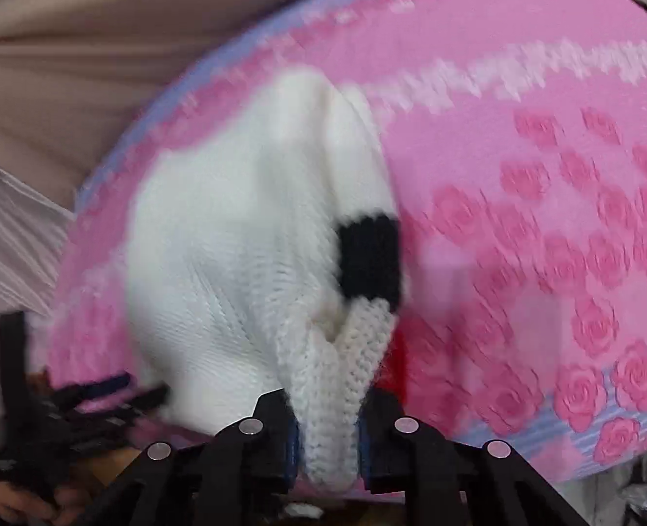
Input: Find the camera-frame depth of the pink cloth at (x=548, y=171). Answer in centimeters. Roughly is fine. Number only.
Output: 14
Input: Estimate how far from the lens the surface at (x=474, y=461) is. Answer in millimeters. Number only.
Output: 60
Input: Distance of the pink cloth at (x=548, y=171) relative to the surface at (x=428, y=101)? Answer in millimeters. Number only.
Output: 107
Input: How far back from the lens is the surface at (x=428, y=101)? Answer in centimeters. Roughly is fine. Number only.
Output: 20
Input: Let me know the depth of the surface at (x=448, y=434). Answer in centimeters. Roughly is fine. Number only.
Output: 13
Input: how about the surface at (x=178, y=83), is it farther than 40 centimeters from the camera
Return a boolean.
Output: true
